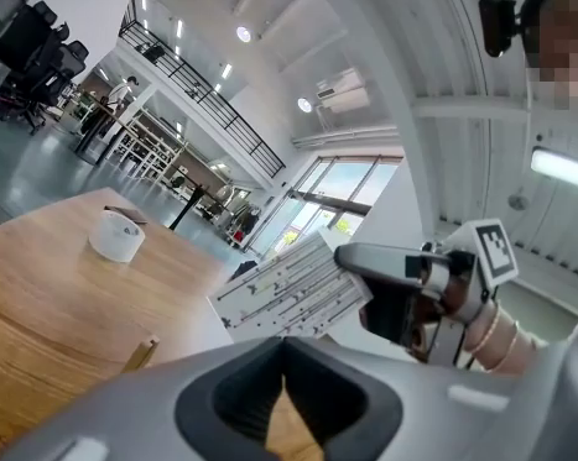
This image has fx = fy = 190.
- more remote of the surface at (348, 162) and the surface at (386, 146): surface at (348, 162)
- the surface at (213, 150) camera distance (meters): 5.29
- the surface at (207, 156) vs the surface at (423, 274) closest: surface at (423, 274)
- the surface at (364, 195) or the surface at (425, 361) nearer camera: surface at (425, 361)
